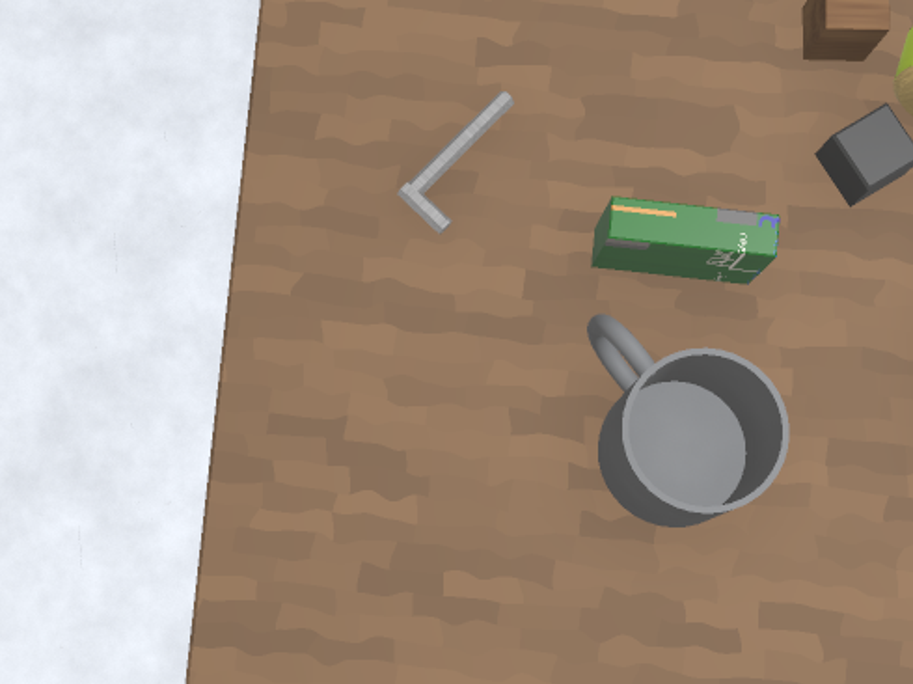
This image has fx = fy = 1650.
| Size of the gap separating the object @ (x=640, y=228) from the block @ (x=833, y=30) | 4 inches |
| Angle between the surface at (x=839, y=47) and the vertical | 0° |
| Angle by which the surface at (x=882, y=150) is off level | 0° |
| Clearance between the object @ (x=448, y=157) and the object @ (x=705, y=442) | 4 inches |
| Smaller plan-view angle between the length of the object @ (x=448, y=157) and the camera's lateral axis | 46° |
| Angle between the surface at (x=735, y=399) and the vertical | 1° |
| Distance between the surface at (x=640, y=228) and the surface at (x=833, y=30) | 6 inches |
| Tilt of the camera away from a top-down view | 12° |
